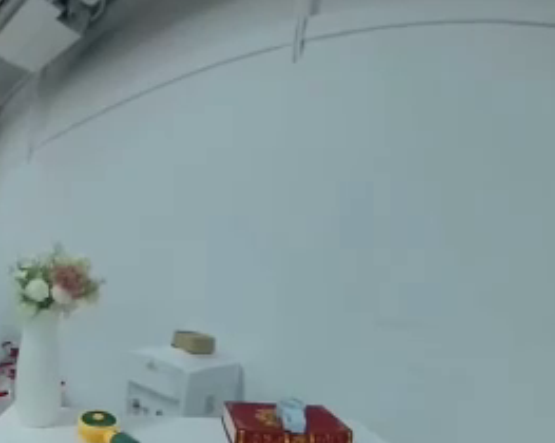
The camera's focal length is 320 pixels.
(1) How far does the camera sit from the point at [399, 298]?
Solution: 914mm
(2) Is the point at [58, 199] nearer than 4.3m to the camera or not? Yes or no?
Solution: yes
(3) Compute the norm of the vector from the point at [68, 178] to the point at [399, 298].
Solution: 2338mm
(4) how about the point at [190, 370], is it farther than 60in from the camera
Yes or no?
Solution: no
